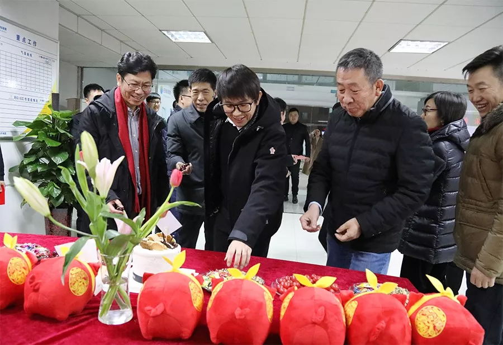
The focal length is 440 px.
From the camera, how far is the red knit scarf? about 2.3 m
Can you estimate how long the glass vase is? about 0.2 m
